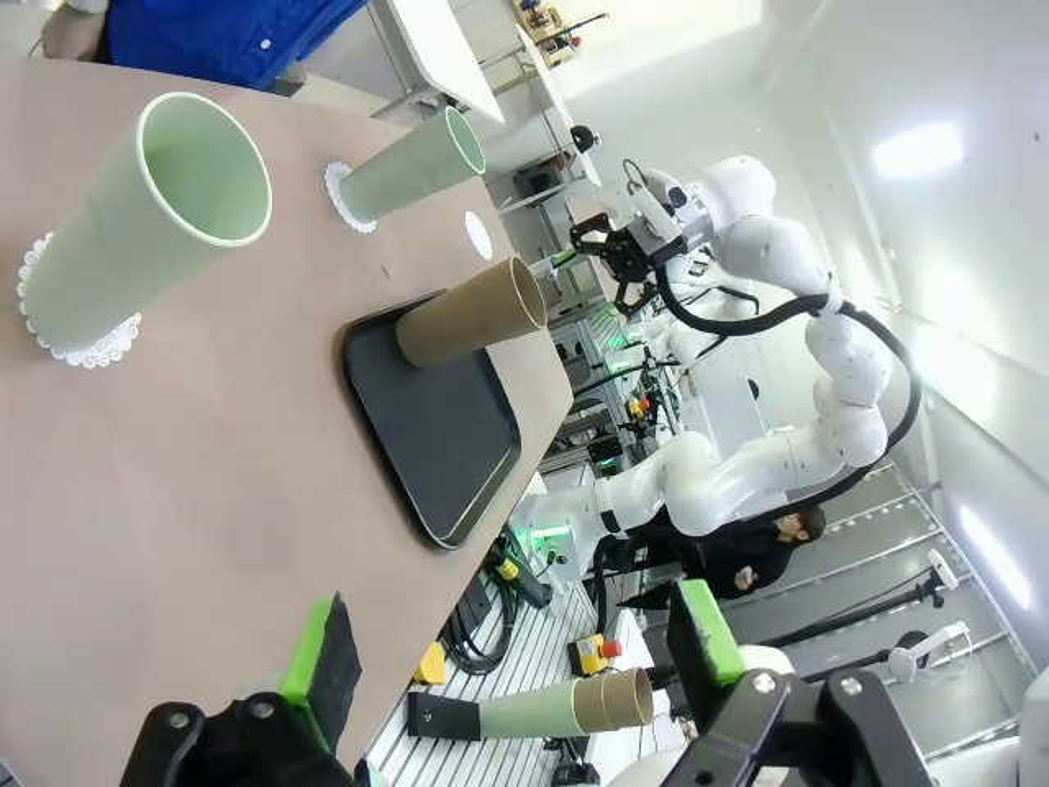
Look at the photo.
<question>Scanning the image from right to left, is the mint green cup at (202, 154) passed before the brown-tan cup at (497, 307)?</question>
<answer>No</answer>
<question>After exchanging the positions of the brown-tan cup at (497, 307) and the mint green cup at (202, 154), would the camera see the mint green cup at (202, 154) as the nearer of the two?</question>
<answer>No</answer>
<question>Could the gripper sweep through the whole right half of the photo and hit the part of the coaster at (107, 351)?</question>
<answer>No</answer>
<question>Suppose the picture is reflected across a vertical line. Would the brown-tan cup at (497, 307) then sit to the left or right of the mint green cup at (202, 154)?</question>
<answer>Left</answer>
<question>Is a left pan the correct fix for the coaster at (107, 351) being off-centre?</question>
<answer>Yes</answer>
